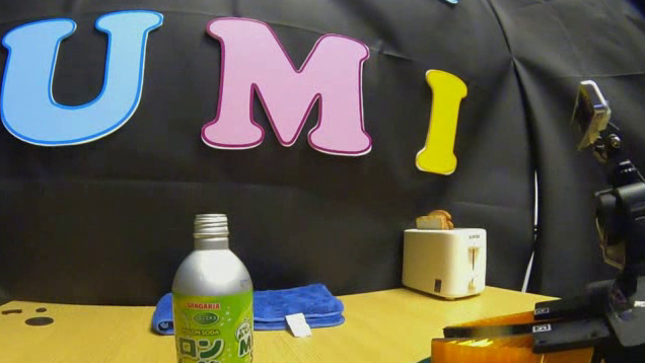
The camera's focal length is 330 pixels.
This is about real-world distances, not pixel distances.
(1) What is the direct line distance between the spot at pixel (262, 267) and the spot at pixel (105, 191)?
Solution: approx. 13.2 inches
(2) What is the direct line distance between the spot at pixel (158, 18) and the spot at pixel (428, 226)?
Solution: approx. 30.3 inches
(3) What is the direct line distance between the spot at pixel (58, 31) and the spot at pixel (240, 1)?
Solution: approx. 14.6 inches
(4) i need the depth for the spot at pixel (435, 224)
Solution: approx. 29.1 inches
(5) For the spot at pixel (240, 1) and the spot at pixel (105, 191), whose distance to the camera is larger?
Solution: the spot at pixel (240, 1)
(6) Camera-to-spot at pixel (262, 267) range?
Solution: approx. 23.5 inches
(7) Checking: how far is the spot at pixel (58, 31) from my camera right now?
Solution: approx. 16.2 inches
